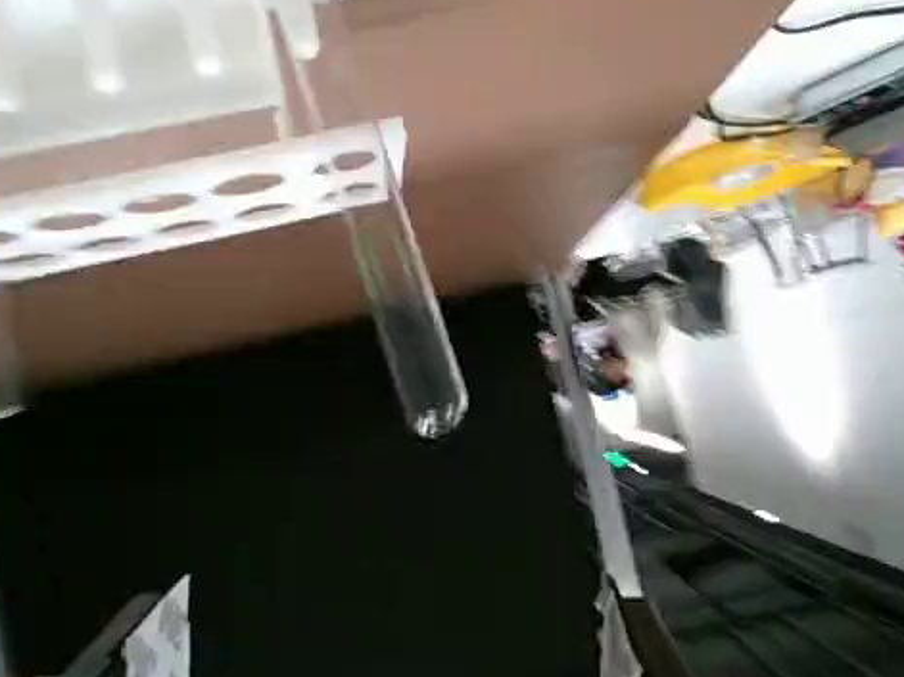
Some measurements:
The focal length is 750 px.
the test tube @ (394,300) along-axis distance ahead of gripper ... 8.0 cm.
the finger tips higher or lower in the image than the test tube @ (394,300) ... Lower.
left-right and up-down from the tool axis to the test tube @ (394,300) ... Left: 0.6 cm, up: 6.1 cm.
